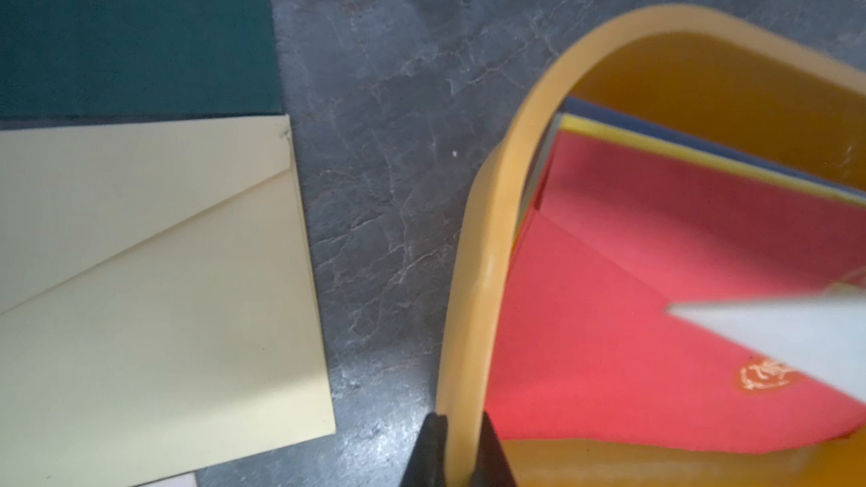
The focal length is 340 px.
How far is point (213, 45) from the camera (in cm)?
10.8
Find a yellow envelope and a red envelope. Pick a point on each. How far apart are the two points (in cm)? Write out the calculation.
Yellow envelope: at (153, 369), depth ≈ 11.0 cm
Red envelope: at (599, 346), depth ≈ 11.7 cm
Offset across the image ≈ 15.0 cm
Depth offset = 11.7 − 11.0 = 0.7 cm
Distance = √(offset across the image² + depth offset²) = √(15.0² + 0.7²) = 15.0 cm
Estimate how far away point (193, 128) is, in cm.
10.9
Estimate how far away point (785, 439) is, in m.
0.158
